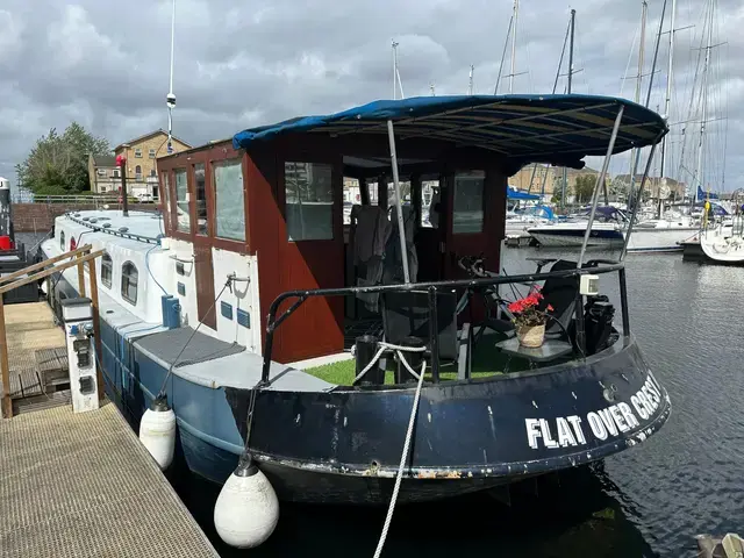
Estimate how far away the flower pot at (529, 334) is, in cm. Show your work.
Edges: (517, 334), (545, 334)
Actual span ≈ 23.4 cm
Span in pixels = 545 - 517 = 28 px
Focal length ≈ 560 px
Distance = focal length × actual span / span in pixels = 560 × 23.4 / 28 = 468.0 cm
